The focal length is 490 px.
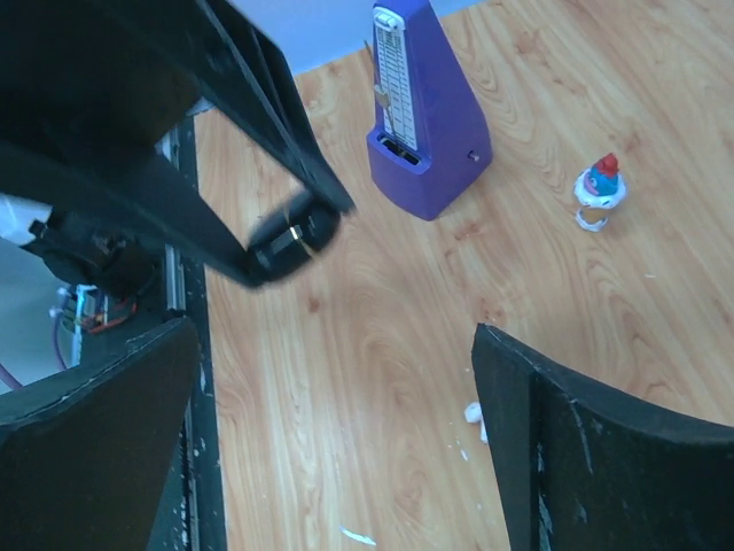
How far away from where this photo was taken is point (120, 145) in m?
0.189

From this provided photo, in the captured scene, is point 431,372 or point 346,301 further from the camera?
point 346,301

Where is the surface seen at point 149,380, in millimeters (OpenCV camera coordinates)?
(-50, 24, 112)

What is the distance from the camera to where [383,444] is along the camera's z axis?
1.362 feet

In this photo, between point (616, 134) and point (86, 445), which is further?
point (616, 134)

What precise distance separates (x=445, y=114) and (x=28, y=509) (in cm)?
41.8

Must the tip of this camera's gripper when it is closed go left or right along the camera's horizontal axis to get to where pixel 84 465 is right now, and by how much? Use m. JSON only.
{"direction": "left", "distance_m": 0.040}

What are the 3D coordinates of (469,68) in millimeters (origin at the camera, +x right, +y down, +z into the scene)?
(122, -247, 588)

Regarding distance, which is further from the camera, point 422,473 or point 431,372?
point 431,372

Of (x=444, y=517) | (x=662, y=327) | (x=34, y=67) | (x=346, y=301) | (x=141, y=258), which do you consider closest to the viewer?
(x=34, y=67)

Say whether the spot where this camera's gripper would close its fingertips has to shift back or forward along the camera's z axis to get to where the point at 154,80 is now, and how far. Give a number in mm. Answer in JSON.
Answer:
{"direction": "forward", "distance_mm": 28}

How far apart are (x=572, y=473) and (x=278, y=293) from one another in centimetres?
44.8

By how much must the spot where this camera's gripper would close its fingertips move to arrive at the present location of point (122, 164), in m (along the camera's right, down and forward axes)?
(-0.081, -0.058, 0.031)

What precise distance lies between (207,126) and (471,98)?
0.384 meters

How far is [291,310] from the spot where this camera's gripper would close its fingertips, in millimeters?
354

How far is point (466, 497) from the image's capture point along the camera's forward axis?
0.382 metres

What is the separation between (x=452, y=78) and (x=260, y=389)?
0.327 m

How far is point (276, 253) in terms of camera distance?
7.45 inches

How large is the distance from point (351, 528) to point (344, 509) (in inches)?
0.61

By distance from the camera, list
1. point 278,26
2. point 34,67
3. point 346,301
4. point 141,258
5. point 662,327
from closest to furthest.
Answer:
point 34,67 → point 662,327 → point 346,301 → point 141,258 → point 278,26

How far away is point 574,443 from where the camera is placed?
8.1 cm

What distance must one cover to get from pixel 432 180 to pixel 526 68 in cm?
21.5

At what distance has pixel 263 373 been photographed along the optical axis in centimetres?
47.3

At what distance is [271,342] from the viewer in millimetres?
486

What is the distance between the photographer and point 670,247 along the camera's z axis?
433 mm

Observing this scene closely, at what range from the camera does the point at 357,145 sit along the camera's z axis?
0.576 m

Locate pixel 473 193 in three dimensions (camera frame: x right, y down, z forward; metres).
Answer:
(0.108, -0.084, 0.507)
